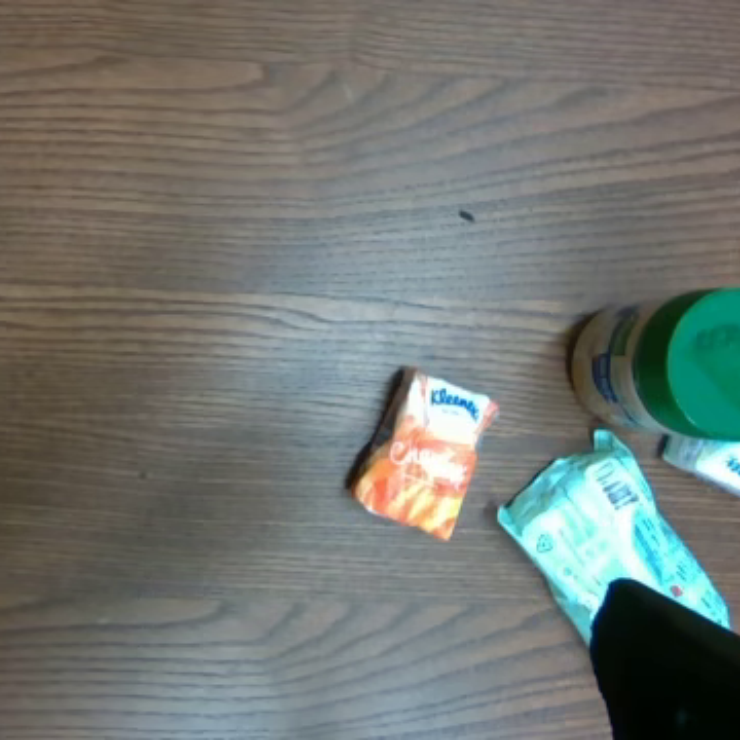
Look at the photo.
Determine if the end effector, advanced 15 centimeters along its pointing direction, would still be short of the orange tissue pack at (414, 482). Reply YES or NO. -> YES.
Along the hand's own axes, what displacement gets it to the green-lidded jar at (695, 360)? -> 18 centimeters right, 5 centimeters down, 18 centimeters forward.
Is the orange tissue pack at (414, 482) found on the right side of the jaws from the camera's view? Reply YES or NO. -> YES.
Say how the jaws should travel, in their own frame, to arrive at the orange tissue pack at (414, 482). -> 7 centimeters right, 12 centimeters down, 20 centimeters forward.
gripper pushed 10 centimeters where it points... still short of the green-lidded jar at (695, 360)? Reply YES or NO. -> YES.
